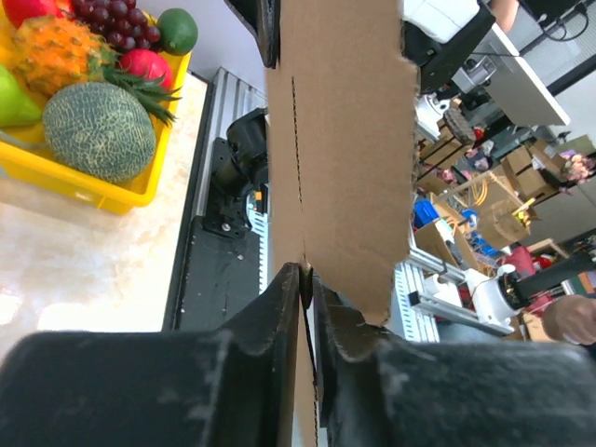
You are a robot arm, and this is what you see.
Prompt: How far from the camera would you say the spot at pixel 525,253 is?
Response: 3.217m

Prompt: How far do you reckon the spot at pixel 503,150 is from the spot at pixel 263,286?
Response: 4.719m

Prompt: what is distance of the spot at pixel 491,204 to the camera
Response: 2.931m

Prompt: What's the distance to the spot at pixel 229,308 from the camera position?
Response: 0.502m

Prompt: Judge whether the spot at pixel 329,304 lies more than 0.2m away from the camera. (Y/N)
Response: N

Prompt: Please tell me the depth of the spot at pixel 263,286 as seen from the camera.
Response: 0.561m

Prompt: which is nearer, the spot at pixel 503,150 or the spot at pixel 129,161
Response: the spot at pixel 129,161

